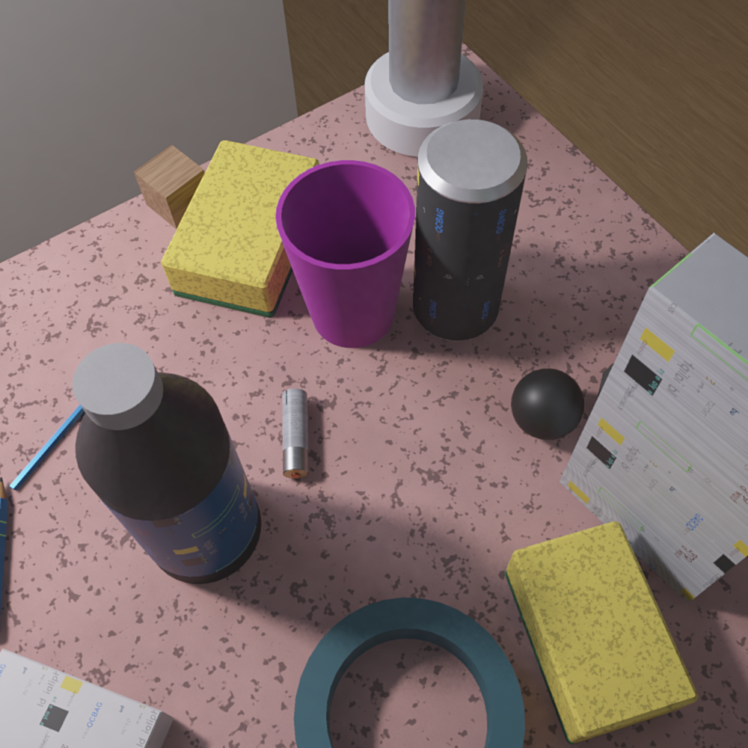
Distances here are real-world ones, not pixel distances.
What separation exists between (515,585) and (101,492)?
0.206m

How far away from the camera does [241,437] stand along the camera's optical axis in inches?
18.86

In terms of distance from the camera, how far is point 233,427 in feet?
1.583

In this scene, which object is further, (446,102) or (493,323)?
(446,102)

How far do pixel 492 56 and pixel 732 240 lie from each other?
0.655m

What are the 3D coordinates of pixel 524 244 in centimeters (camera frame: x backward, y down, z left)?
(-54.2, -8.4, -9.7)

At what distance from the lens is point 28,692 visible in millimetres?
391

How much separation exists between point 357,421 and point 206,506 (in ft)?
0.461

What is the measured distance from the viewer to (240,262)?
1.627 ft

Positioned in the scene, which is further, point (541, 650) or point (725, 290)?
point (541, 650)

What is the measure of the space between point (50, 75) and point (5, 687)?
0.635m

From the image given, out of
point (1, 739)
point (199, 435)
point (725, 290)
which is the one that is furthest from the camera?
point (1, 739)

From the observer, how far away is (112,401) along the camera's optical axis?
0.990 ft

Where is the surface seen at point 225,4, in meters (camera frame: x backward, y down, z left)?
(-0.881, -0.389, 0.156)

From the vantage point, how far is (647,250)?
21.15 inches

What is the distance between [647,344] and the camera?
320 mm

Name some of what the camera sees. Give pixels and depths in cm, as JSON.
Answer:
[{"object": "bottle", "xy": [164, 464], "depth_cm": 32.9}]

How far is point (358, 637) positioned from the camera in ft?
1.313
